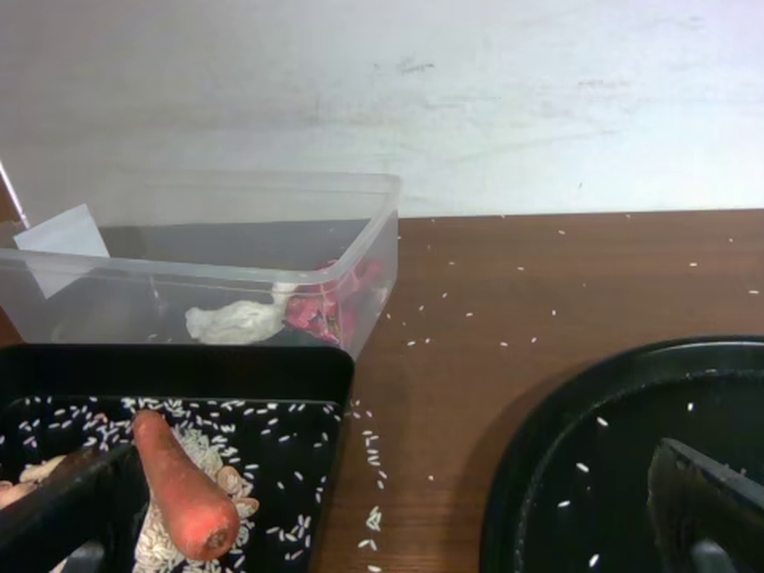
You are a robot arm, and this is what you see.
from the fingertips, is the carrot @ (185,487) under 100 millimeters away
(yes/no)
no

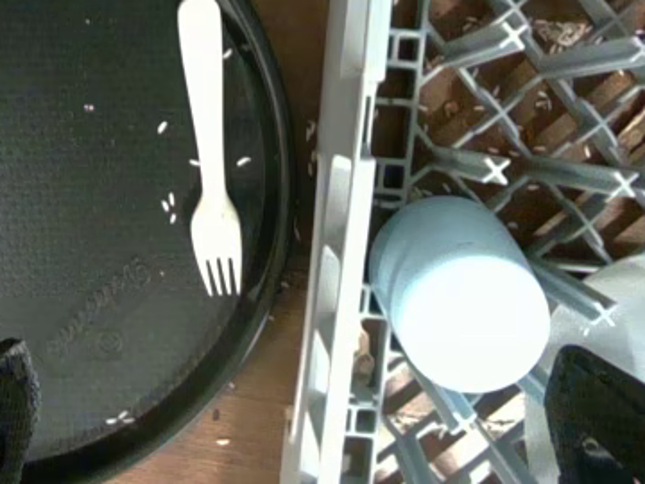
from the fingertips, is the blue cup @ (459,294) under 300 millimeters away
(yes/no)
yes

